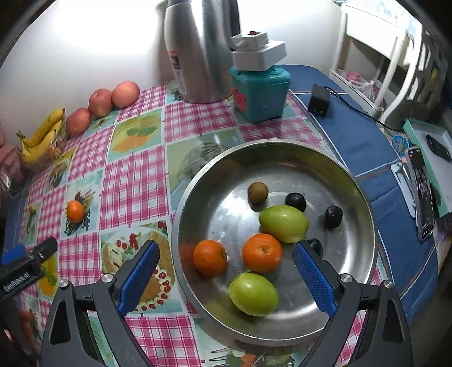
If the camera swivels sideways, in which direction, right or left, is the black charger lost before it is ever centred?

Left.

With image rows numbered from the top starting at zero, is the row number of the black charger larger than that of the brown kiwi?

No.

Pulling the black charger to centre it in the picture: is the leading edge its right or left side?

Left.

